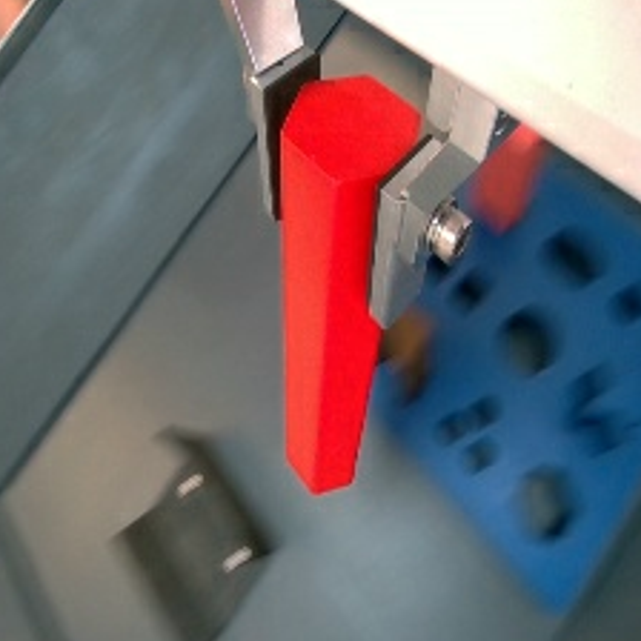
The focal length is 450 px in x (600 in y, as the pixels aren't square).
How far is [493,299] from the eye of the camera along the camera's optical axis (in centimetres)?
38.2

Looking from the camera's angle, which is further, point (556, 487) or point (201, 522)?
point (201, 522)

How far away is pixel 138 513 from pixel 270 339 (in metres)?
0.198

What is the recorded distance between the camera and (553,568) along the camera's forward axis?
331 mm

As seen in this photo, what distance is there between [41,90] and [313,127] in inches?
17.87

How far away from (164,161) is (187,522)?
295 mm

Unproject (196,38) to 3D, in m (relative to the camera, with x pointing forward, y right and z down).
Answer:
(0.489, -0.136, -0.232)

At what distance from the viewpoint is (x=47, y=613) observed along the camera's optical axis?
47.1 cm

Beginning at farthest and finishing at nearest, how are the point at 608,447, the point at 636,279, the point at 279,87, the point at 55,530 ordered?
the point at 55,530, the point at 636,279, the point at 608,447, the point at 279,87

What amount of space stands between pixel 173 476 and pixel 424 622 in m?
0.270

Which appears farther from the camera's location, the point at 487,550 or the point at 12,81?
the point at 12,81

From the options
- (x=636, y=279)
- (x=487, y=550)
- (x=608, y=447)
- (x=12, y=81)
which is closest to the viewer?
(x=608, y=447)

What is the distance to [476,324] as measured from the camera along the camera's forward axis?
0.381 metres

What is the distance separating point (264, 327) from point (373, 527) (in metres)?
0.189

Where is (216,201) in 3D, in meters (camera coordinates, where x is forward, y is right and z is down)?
(0.528, -0.123, -0.105)

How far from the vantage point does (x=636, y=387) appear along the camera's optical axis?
29.7 cm

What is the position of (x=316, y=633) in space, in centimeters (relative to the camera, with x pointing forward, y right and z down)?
(40.5, -0.4, 21.6)

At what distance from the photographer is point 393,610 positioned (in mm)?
394

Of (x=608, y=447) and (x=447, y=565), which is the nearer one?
(x=608, y=447)

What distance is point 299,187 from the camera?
0.417 ft

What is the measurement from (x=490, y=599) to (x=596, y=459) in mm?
126

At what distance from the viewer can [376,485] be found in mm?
420

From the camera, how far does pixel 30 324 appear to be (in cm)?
48.9
